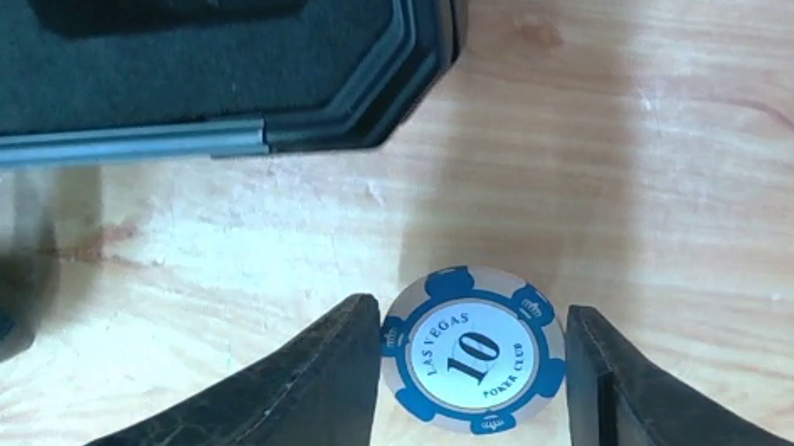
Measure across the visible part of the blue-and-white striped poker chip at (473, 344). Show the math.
Real size ≈ 3.4 cm
Endpoints: (473, 266), (473, 433)
Apparent size = 433 − 266 = 167 px
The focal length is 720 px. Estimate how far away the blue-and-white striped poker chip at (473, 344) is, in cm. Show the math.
Distance from the camera = focal length × real size / apparent size = 720 × 3.4 / 167 = 14.7 cm
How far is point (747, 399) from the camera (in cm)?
17.3
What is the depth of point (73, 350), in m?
0.178
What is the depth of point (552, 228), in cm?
16.1
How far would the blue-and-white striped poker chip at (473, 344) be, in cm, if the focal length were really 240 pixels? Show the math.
Distance from the camera = focal length × real size / apparent size = 240 × 3.4 / 167 = 4.9 cm
